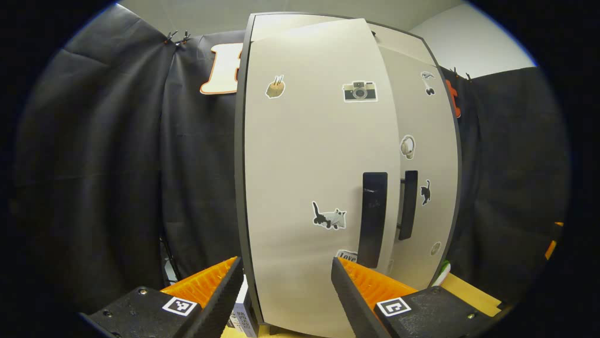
the cat seen at [328, 216] to the cabinet seen at [347, 168] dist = 3.3 inches
proximity winner point [384, 94] vs the small box seen at [244, 315] = point [384, 94]
point [274, 289] / the small box seen at [244, 315] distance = 7.7 inches
the cat seen at [328, 216] distance from lens = 10.5 inches
the cabinet seen at [347, 168] z distance from camera = 10.2 inches
point [216, 221] camera distance = 25.5 inches
